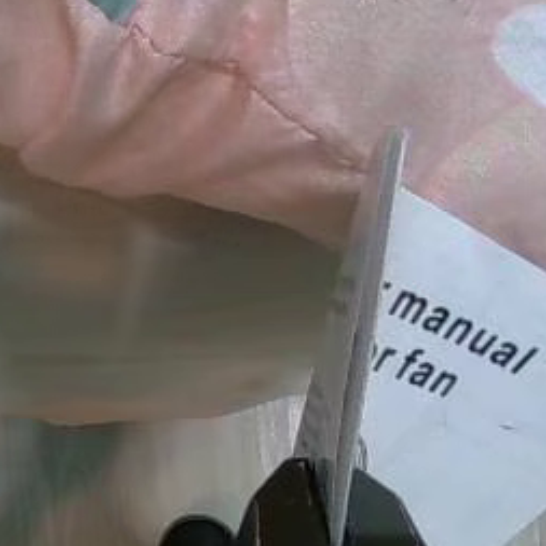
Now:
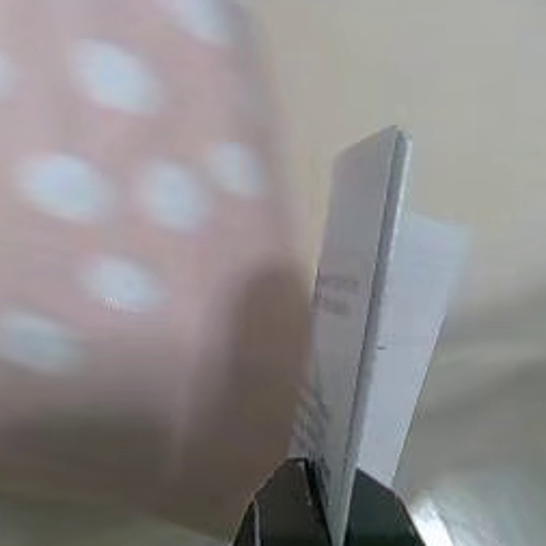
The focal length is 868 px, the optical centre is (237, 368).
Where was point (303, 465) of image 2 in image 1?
on the gripper
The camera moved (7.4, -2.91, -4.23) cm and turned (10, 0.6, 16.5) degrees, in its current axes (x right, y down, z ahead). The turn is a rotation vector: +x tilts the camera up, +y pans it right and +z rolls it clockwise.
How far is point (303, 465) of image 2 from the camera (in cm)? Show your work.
In image 1: it moves with the camera, so can't triangulate
Estimated depth ≈ 10.3 cm
